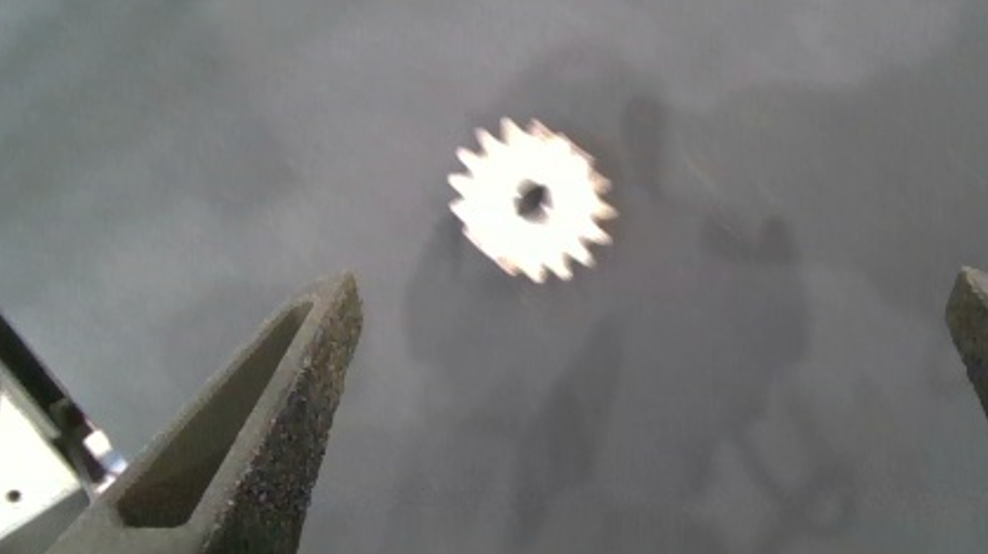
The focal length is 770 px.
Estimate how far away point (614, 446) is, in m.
0.27
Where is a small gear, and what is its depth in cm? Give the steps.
Position in the image: (529, 206)
Edges: (488, 253), (575, 147)
Span in pixels = √((575 − 488)² + (253 − 147)²) = 137 px
True span ≈ 4.0 cm
Depth = focal length × true span / span in pixels = 770 × 4.0 / 137 = 22.5 cm
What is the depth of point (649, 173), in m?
0.24
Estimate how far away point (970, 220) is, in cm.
24.3
